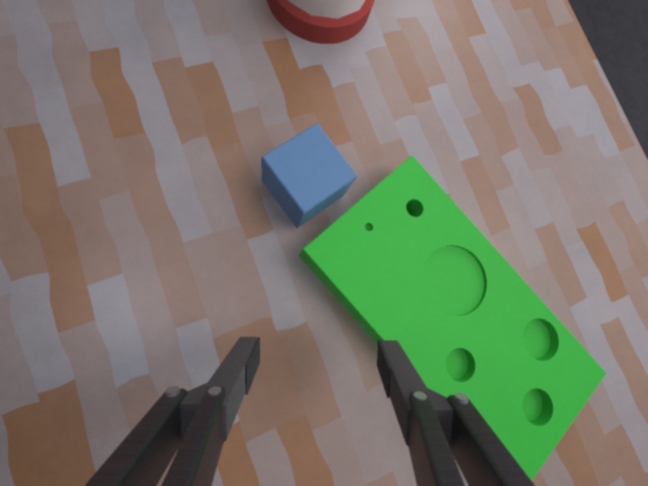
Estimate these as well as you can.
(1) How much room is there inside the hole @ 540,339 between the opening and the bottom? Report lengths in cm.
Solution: 0.7 cm
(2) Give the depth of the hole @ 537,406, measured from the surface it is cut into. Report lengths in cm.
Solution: 0.9 cm
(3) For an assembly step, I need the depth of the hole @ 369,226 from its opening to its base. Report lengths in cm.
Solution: 0.5 cm
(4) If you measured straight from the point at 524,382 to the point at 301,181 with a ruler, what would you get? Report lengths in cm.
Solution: 19.7 cm
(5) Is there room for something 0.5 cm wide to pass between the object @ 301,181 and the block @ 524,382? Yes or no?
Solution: yes
